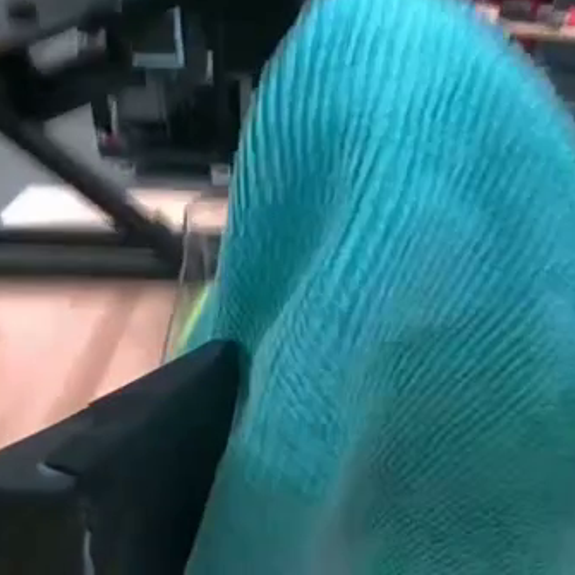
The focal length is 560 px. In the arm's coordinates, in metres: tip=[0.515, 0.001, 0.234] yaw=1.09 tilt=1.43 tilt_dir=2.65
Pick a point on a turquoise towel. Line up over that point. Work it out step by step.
Turquoise towel: at (412, 294)
Going straight down, the gripper lands at: (420, 363)
Offset right in the image: about -0.004 m
Offset up in the image: about -0.016 m (as if seen from straight overhead; perspective puts the point's pixel above the landing spot)
Image right, in the arm's axes = (cos(yaw), sin(yaw)) = (cos(1.09), sin(1.09)) = (0.462, 0.887)
Image up, in the arm's axes = (-sin(yaw), cos(yaw)) = (-0.887, 0.462)
Move = offset right * image right + offset up * image up = -0.004 * (0.462, 0.887) + (-0.016) * (-0.887, 0.462) = (0.012, -0.011) m
Target = tip + move = (0.515, 0.001) + (0.012, -0.011) = (0.527, -0.010) m
Distance to move = sqrt(0.012^2 + (-0.011)^2) = 0.016 m
Already lined up (within 0.02 m)? 0.016 < 0.02, so yes
